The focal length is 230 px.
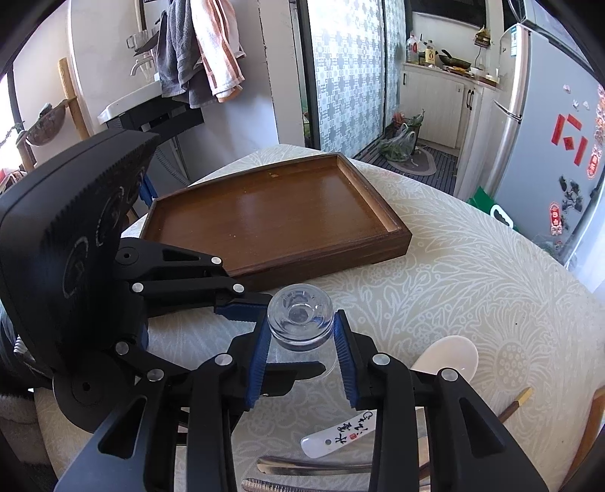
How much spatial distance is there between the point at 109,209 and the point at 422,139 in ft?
7.093

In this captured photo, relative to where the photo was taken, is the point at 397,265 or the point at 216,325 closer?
the point at 216,325

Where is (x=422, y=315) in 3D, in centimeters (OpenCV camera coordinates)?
(9.8, 4.9, 16.7)

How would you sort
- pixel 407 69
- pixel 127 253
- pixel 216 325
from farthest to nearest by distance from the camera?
1. pixel 407 69
2. pixel 216 325
3. pixel 127 253

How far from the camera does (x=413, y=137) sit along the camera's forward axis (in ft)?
4.394

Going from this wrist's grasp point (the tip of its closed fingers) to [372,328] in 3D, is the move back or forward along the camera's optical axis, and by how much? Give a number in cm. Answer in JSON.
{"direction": "forward", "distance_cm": 3.8}

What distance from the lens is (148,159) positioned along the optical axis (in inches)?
3.15

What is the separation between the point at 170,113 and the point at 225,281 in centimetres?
92.2

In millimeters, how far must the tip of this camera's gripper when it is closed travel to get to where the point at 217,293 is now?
53

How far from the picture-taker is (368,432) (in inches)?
4.25

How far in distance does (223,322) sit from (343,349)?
124 millimetres

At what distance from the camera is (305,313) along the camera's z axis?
0.112 meters

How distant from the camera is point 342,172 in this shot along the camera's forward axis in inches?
11.65

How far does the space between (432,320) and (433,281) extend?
1.61 inches

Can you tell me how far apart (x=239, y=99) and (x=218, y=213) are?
567mm

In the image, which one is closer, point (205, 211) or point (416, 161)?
point (205, 211)

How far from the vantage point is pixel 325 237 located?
0.728 ft

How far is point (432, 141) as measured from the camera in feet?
5.236

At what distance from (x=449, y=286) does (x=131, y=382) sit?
0.235 meters

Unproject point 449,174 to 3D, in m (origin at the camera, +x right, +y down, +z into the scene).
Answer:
(1.056, -0.581, 1.350)

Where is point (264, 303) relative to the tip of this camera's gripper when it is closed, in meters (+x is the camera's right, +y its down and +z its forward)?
(-0.024, -0.007, 0.009)

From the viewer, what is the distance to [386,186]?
29.0cm

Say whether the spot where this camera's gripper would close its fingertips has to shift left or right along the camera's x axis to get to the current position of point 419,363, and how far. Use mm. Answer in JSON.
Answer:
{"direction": "right", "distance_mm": 80}

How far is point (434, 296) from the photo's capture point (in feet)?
0.580

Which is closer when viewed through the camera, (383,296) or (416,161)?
(383,296)

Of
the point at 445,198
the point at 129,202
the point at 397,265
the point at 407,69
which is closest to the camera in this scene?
the point at 129,202

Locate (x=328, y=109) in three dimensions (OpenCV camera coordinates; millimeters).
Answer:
(116, -626, 856)
